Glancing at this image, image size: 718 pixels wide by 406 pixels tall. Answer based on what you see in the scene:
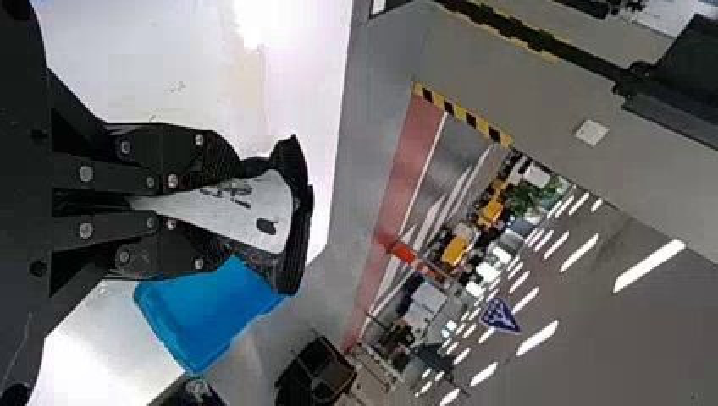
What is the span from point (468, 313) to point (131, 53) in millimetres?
9717

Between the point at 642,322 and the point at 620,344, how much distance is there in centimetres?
32.3

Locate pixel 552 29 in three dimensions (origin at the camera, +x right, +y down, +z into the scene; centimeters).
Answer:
(109.8, -97.9, 206.1)

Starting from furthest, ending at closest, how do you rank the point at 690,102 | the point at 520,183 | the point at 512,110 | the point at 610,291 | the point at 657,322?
the point at 520,183
the point at 610,291
the point at 657,322
the point at 512,110
the point at 690,102

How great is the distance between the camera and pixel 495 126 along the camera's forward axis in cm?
244.9

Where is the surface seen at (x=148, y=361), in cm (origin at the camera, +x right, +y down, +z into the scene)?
(-35.8, 27.1, 61.5)

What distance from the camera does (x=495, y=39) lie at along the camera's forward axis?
2.16 m

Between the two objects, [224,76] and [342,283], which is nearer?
[224,76]

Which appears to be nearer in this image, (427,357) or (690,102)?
(690,102)

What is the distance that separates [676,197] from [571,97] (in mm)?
778

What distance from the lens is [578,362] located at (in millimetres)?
4320

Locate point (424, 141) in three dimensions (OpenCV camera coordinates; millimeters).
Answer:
(660, -617, 3740)

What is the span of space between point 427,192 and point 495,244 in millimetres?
6146

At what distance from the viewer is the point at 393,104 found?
265.5cm

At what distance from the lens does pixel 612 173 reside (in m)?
2.12

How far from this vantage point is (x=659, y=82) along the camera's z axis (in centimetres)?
117.5

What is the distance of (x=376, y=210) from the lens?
3.83m

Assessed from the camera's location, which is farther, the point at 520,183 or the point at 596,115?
the point at 520,183

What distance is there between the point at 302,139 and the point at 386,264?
5581mm

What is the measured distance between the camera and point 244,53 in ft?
1.34

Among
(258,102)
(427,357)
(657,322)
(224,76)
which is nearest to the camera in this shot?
(224,76)

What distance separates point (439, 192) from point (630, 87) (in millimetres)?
4632

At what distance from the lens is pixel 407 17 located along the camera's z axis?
211.0cm
